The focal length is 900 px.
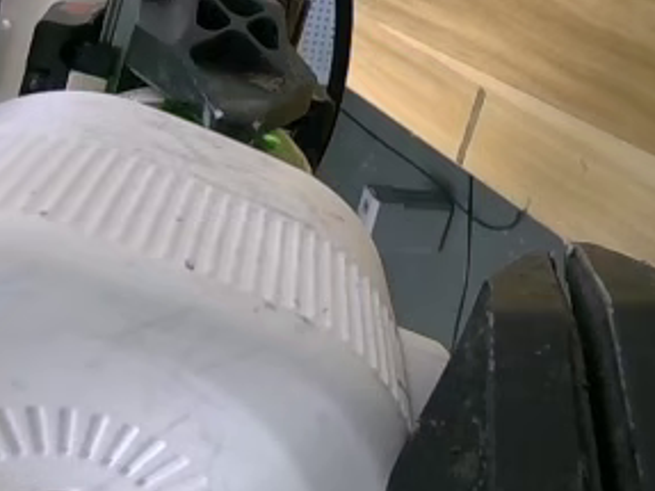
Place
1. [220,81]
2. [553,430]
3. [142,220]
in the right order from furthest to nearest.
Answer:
[220,81] > [142,220] > [553,430]

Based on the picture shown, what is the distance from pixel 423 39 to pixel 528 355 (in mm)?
492

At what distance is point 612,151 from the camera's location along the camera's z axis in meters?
0.358

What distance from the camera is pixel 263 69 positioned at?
15.5cm

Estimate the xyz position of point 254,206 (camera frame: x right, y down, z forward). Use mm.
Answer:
(-7, -4, 93)

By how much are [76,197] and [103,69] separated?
9.8 centimetres

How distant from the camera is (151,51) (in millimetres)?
160

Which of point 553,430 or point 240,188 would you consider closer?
point 553,430

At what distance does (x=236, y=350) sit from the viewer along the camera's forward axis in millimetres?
80

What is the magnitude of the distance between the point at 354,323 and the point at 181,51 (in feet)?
0.261

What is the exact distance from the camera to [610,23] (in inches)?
14.25

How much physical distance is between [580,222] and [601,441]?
327 mm

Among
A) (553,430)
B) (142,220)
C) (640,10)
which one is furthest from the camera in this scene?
(640,10)

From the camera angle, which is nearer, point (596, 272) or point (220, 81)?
point (596, 272)

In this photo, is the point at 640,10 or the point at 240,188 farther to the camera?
the point at 640,10

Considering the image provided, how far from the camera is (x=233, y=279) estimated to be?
8.2 centimetres

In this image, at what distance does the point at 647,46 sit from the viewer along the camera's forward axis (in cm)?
33.8

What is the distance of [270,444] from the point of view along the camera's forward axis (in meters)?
0.081

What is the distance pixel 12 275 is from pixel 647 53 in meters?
0.312

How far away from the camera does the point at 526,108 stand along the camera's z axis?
427 millimetres

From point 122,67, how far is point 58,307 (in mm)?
102

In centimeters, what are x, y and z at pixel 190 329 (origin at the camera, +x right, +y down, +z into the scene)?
(-1.1, 0.7, 8.0)

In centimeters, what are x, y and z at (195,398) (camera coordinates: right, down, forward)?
(-1.1, 1.3, 8.0)
